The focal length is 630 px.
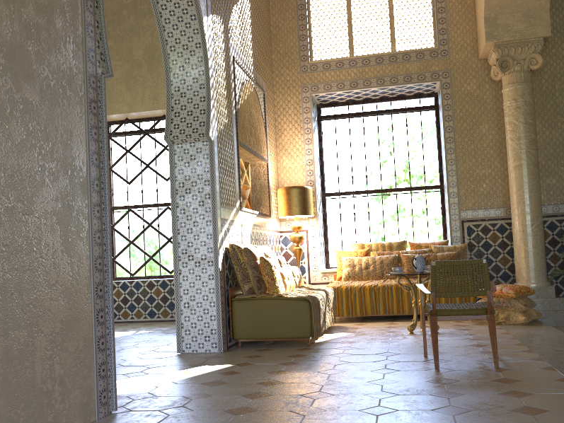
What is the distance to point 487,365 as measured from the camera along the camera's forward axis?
7.09 metres

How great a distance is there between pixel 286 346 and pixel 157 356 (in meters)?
1.91

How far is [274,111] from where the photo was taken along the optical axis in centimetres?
1428

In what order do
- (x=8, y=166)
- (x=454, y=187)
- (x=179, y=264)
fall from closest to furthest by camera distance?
(x=8, y=166), (x=179, y=264), (x=454, y=187)

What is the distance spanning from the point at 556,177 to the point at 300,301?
691 cm

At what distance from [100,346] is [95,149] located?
177 centimetres

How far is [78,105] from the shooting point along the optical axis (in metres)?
5.43

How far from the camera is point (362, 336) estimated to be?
33.3 ft

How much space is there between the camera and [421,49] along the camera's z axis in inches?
540

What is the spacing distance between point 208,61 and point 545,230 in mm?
7976

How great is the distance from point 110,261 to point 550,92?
10.7m

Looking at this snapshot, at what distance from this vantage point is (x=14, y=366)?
429 cm

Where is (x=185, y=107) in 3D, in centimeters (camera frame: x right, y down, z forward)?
(-144, -155, 933)

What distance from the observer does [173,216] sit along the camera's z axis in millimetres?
9276

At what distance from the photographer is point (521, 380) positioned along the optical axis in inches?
243

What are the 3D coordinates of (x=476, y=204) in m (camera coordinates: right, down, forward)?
(4.11, -0.15, 13.31)

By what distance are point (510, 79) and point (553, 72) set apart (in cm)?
136

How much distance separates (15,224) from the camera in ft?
14.5

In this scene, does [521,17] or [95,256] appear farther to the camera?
[521,17]

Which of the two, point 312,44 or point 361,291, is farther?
point 312,44

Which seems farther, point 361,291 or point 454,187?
point 454,187

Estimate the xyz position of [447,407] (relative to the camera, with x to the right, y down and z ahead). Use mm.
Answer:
(1397, 1651, 5268)

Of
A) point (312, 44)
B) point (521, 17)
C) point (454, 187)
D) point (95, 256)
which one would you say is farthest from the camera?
point (312, 44)
